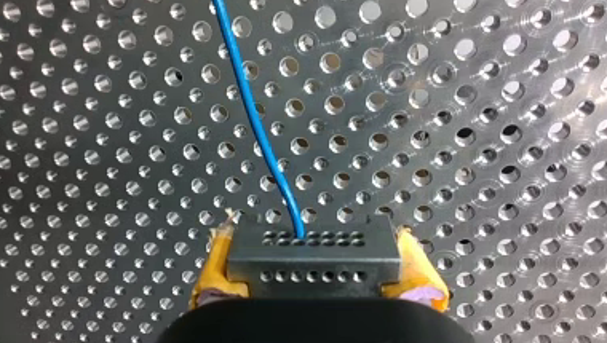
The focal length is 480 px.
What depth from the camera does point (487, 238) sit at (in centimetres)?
24.5

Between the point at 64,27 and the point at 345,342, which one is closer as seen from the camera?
the point at 345,342

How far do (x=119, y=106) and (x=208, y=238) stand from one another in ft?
0.29

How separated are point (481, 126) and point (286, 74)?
0.311ft

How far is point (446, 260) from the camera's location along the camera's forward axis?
256mm

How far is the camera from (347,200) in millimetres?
252

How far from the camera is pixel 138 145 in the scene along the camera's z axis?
26.3cm

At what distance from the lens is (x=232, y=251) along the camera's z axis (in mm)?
125

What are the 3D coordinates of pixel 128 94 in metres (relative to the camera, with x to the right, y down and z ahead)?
(-0.091, -0.040, 0.253)

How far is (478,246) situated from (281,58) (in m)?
0.14

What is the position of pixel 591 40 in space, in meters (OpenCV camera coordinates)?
(0.120, -0.055, 0.202)

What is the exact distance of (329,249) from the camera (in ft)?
0.41

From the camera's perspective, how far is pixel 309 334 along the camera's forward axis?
0.301 feet

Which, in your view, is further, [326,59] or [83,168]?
[83,168]

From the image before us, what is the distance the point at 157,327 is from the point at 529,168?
243 mm

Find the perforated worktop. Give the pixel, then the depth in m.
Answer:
(483, 98), 0.219 m

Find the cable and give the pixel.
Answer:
(245, 90)

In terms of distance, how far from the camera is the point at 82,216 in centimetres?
29.2

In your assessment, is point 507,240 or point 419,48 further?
point 507,240
